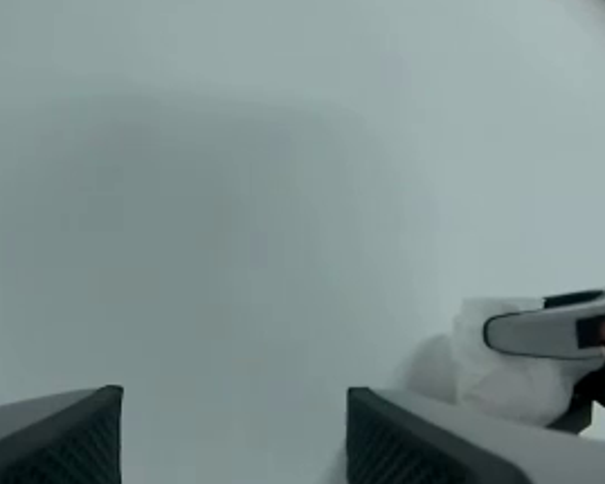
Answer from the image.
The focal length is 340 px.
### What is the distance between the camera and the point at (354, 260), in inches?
About 10.4 inches.

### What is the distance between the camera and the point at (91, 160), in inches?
About 7.9 inches.

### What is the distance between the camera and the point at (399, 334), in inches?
About 10.5 inches.

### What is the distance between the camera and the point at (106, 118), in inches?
About 8.3 inches.

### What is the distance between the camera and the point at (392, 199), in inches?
About 11.5 inches.

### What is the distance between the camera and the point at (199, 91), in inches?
About 9.6 inches.

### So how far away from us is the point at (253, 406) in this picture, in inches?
About 8.4 inches.

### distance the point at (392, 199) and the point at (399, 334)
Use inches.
About 4.4 inches.

